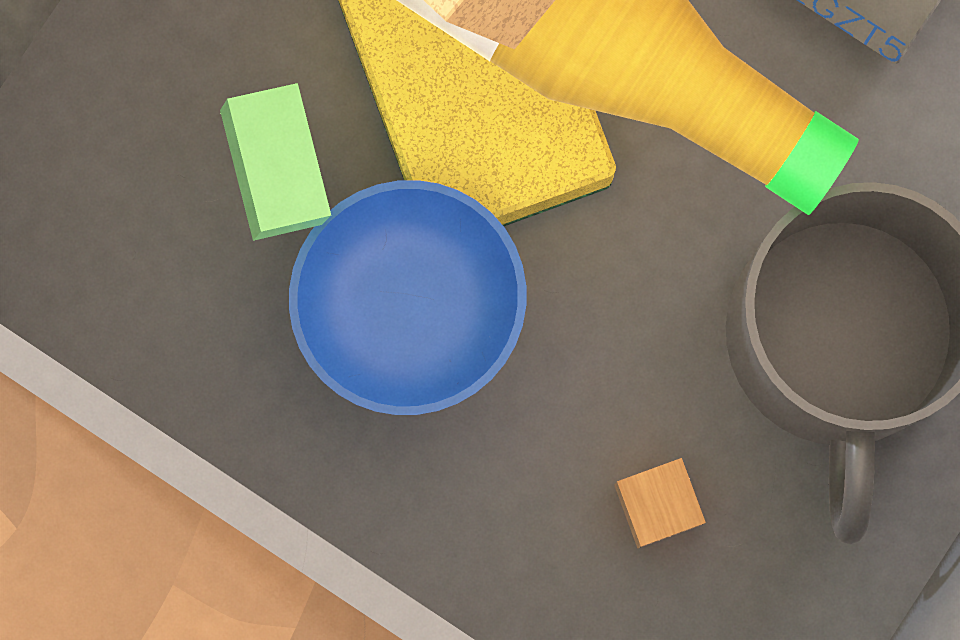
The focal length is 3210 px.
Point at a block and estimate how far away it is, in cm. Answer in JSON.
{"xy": [659, 503], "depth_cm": 112.4}
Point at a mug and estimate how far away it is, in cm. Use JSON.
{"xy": [851, 329], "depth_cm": 115.1}
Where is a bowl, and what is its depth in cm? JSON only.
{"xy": [407, 297], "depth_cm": 112.0}
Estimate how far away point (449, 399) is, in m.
1.096
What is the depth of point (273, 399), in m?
1.152
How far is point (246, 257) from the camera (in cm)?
115.7
